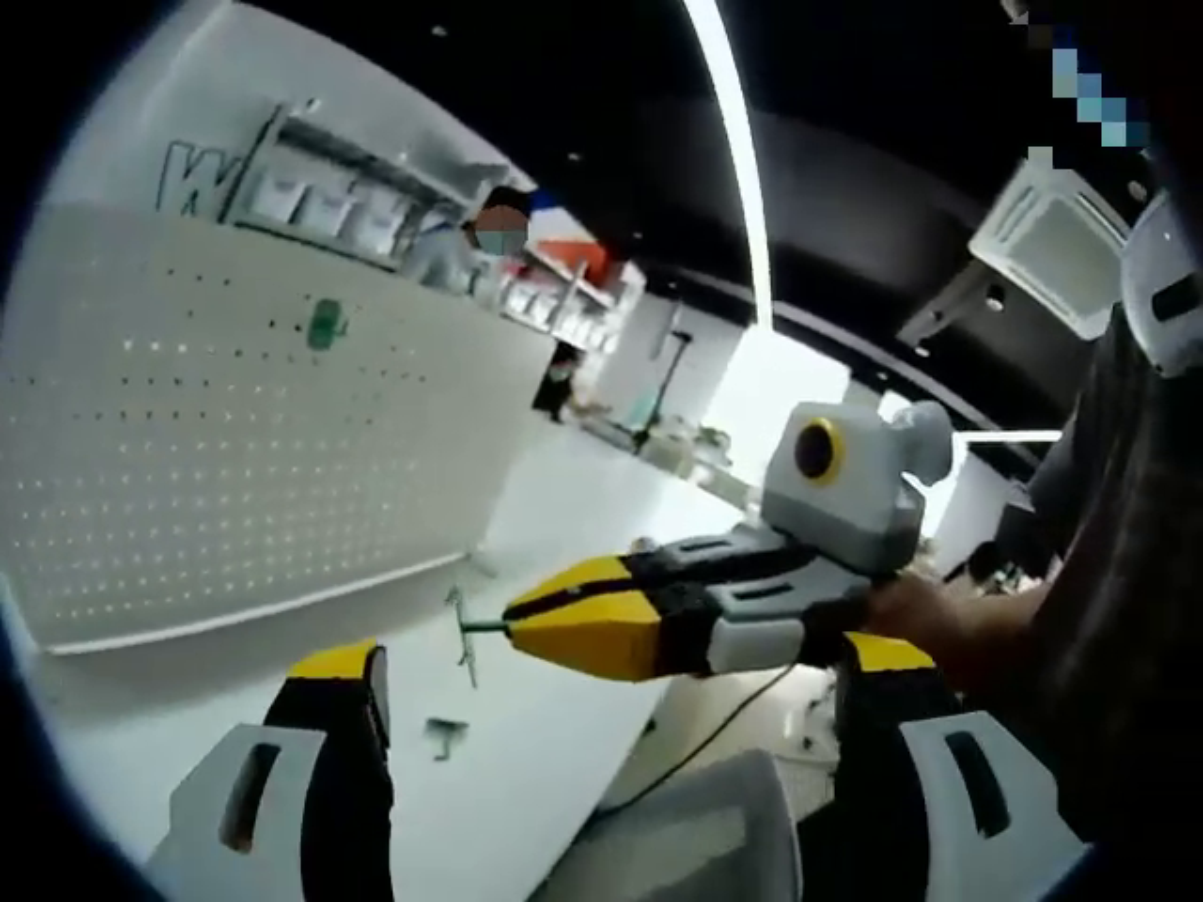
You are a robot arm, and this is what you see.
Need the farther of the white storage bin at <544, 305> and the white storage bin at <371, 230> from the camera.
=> the white storage bin at <544, 305>
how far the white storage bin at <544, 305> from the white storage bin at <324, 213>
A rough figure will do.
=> around 223 centimetres
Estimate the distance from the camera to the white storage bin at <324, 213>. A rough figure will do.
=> around 138 centimetres
